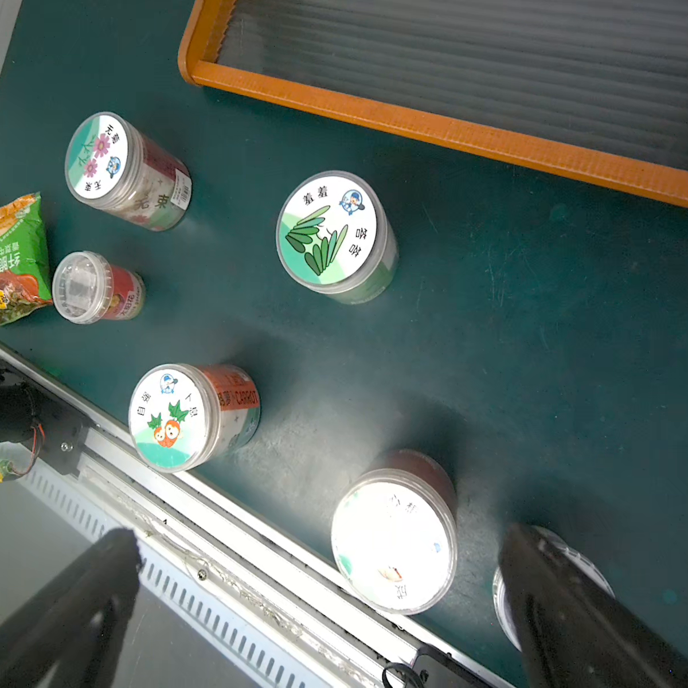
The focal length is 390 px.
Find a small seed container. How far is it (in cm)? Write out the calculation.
Position in the image: (195, 405)
Endpoints: (132, 435), (254, 384)
Size in the image = sqrt((254 - 132)^2 + (435 - 384)^2) = 132 px
Real size: about 11.5 cm
Distance from the camera = focal length * real size / size in the image = 390 * 11.5 / 132 = 34.0 cm
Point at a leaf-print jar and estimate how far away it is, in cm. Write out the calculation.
Position in the image: (123, 175)
Endpoints: (103, 210), (152, 141)
Size in the image = sqrt((152 - 103)^2 + (210 - 141)^2) = 85 px
Real size: about 7.9 cm
Distance from the camera = focal length * real size / size in the image = 390 * 7.9 / 85 = 36.2 cm
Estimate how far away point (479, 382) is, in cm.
32.5
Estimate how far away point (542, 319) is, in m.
0.31
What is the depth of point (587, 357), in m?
0.30
